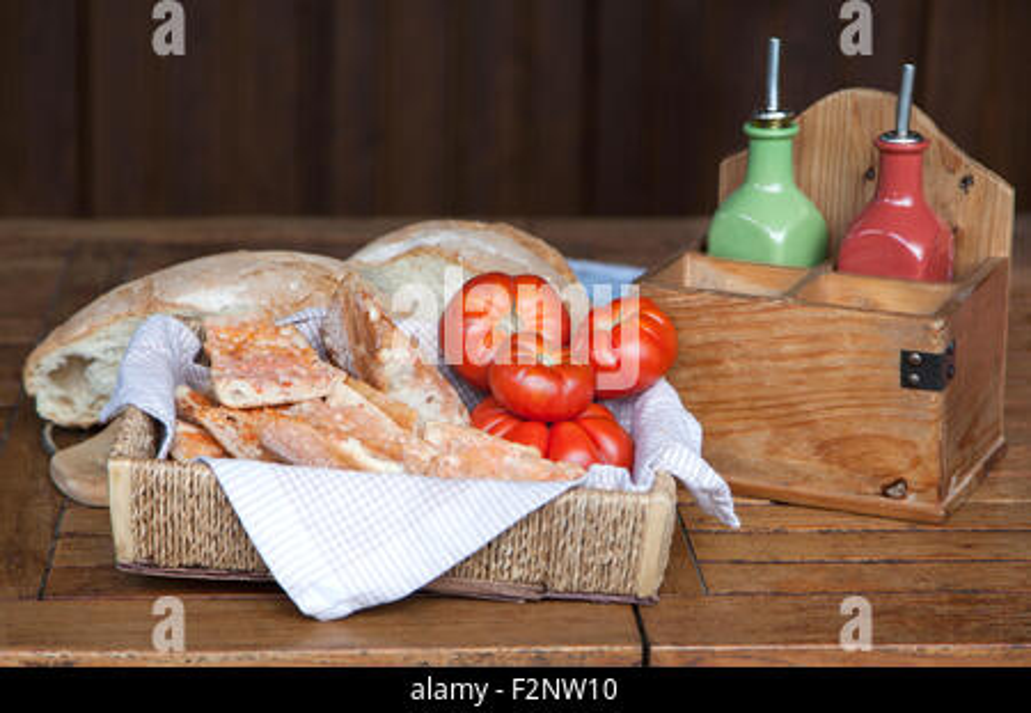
camera depth of the wicker basket:
1.14 metres.
line length the wooden box located at 851,338 to the wicker basket located at 502,569:
0.24 metres.
estimated width of the wooden box:
0.20 metres.
the white checkered cloth vs the green bottle located at 770,193 farther:
The green bottle.
the red bottle located at 899,214 distance from viewpoint:
1.28 metres.
the wicker basket max extent:
0.27 metres.
